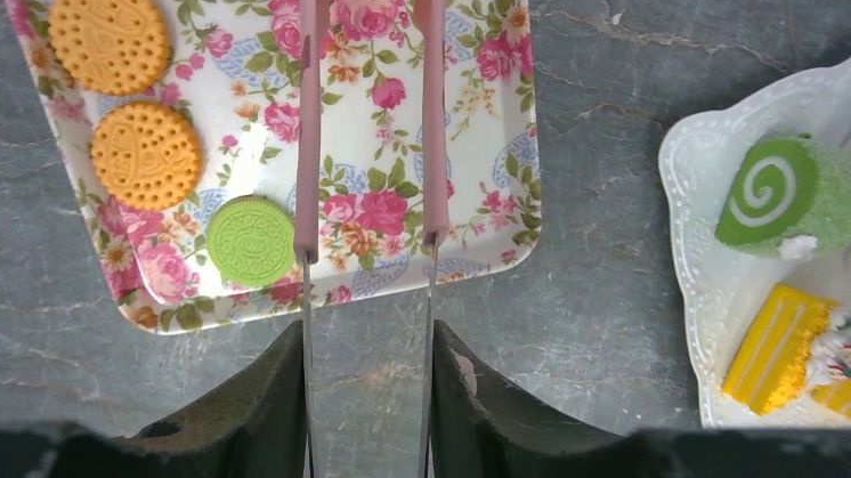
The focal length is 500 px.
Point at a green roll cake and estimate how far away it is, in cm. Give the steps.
Location: (785, 218)
Opposite edges: (783, 139), (783, 258)
Size in the image = 258 − 139 = 119 px
Physical size ≈ 5.8 cm
Distance = focal length × physical size / size in the image = 500 × 5.8 / 119 = 24.4 cm
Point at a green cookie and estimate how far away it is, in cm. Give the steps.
Location: (251, 228)
Opposite edges: (250, 196), (250, 285)
Size in the image = 285 − 196 = 89 px
Physical size ≈ 4.4 cm
Distance = focal length × physical size / size in the image = 500 × 4.4 / 89 = 24.7 cm
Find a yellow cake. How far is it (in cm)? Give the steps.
Location: (764, 380)
Opposite edges: (753, 410), (804, 293)
Size in the image = √((804 − 753)² + (410 − 293)²) = 128 px
Physical size ≈ 7.0 cm
Distance = focal length × physical size / size in the image = 500 × 7.0 / 128 = 27.3 cm
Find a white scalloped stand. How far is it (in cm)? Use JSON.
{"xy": [728, 280], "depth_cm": 27.8}
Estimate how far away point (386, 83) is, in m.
0.231
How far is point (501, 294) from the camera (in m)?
0.273
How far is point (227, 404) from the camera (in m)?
0.086
